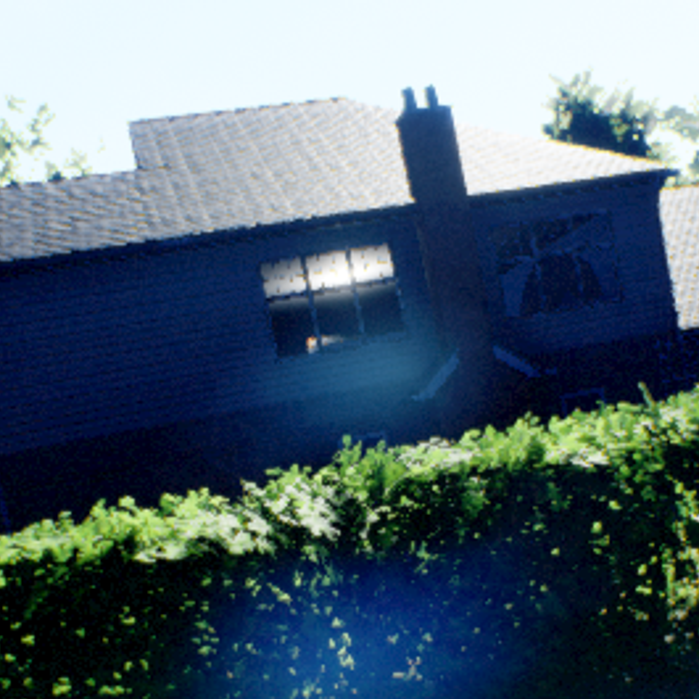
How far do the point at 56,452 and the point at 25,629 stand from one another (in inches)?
389

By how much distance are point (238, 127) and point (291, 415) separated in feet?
27.7

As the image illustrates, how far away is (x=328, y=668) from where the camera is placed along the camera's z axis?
22.1ft

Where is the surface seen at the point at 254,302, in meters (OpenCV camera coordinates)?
(-1.89, -0.83, 17.24)

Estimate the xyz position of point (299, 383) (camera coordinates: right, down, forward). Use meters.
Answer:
(-1.01, 0.77, 17.15)

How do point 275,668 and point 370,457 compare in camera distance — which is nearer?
point 275,668

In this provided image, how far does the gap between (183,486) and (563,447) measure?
9931 mm

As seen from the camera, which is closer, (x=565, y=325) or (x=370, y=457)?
(x=370, y=457)

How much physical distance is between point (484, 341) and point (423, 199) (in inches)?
121

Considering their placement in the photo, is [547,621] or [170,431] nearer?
[547,621]

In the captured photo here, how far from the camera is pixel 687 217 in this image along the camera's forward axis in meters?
23.7

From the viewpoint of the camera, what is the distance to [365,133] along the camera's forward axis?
21532 millimetres

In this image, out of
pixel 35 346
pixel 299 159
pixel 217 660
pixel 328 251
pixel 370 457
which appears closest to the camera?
pixel 217 660

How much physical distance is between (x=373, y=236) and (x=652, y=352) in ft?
22.1

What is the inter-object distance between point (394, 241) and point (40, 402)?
25.3 feet

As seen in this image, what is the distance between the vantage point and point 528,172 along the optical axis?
19191 millimetres

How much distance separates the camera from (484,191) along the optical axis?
724 inches

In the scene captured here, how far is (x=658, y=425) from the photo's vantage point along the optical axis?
26.0 feet

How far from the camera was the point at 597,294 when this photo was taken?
28.6m

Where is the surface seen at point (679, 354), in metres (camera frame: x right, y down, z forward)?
(7.33, 0.21, 18.92)

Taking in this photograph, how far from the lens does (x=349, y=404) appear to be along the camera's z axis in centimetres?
1731

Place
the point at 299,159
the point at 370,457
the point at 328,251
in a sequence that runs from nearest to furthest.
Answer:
the point at 370,457 → the point at 328,251 → the point at 299,159

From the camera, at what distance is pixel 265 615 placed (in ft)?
22.6
